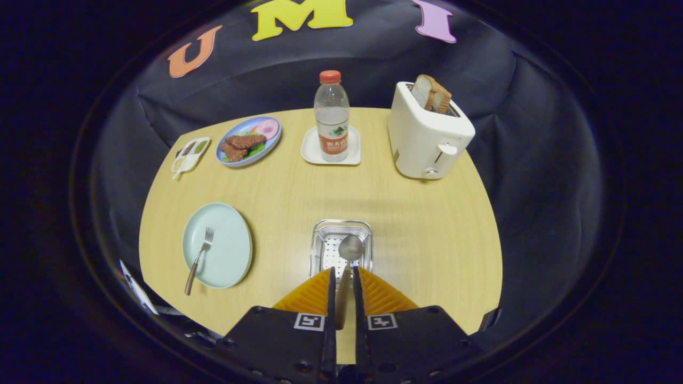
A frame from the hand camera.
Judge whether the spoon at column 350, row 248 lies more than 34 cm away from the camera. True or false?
False
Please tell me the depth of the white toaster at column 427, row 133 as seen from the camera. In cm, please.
About 24.1 cm
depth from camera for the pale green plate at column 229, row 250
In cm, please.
About 26.8 cm
